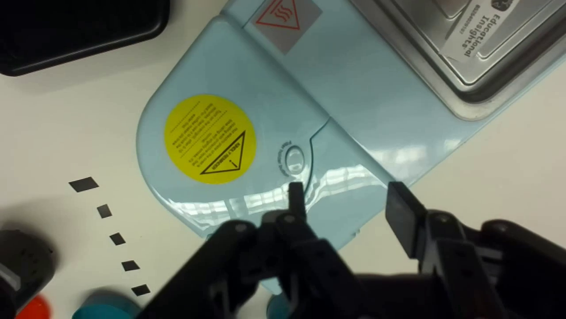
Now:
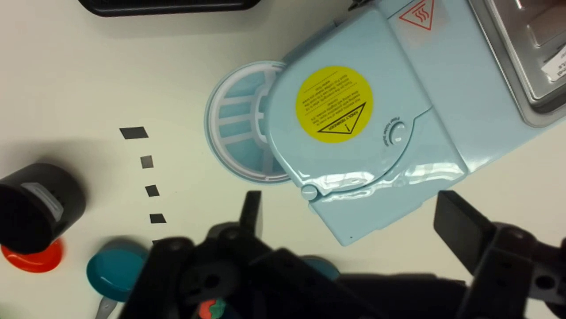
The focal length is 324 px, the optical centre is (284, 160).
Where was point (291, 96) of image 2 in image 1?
[158, 139]
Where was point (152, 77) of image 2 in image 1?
[85, 125]
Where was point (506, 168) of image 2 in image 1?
[500, 152]
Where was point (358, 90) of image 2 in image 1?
[232, 118]
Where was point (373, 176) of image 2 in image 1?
hidden
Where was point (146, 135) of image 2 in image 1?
[96, 185]
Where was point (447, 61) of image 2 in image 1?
[333, 62]
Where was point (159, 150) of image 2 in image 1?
[112, 197]
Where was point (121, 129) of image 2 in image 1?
[70, 183]
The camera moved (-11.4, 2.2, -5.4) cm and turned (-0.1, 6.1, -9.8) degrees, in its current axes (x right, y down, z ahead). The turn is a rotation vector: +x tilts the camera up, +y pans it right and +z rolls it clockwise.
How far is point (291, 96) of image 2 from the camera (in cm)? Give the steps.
In image 1: (158, 139)
Lens distortion: small
With the camera's turn undone = (158, 139) rotated by (0.1, -6.1, 9.8) degrees = (122, 112)
Shift in x = 122 - 291 = -169 px
Pixels from centre = 122 - 284 = -162 px
Depth = (focal length × move right - pixels from centre × move ahead) / shift = (324 × (-11.4) - (-162) × (-5.4)) / (-169) = (-3693.6 - 874.8) / (-169) = -4568.4 / (-169) = 27.0 cm
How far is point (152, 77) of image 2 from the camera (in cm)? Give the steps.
In image 1: (85, 125)
Lens distortion: small
With the camera's turn undone = (85, 125) rotated by (0.1, -6.1, 9.8) degrees = (44, 83)
Shift in x = 44 - 152 = -108 px
Pixels from centre = 44 - 284 = -240 px
Depth = (focal length × move right - pixels from centre × move ahead) / shift = (324 × (-11.4) - (-240) × (-5.4)) / (-108) = (-3693.6 - 1296) / (-108) = -4989.6 / (-108) = 46.2 cm
